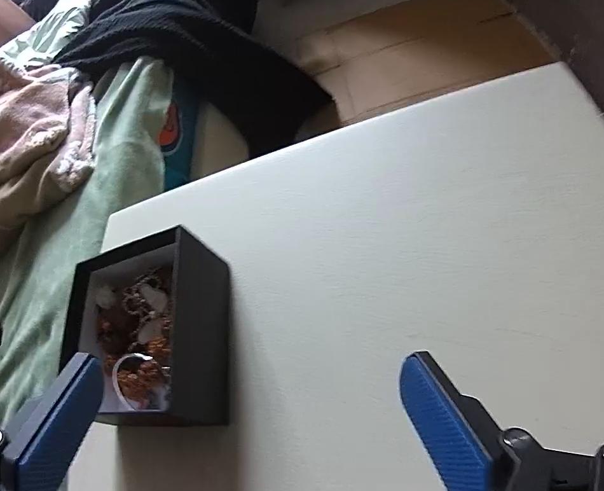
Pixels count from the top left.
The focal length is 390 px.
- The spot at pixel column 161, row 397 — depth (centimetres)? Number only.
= 22.4
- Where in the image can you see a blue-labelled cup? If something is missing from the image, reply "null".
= null
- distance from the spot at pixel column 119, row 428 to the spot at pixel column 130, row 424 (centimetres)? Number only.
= 2.9
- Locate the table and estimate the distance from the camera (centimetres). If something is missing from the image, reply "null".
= column 466, row 257, 20.8 centimetres
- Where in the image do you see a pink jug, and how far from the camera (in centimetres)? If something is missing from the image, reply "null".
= null
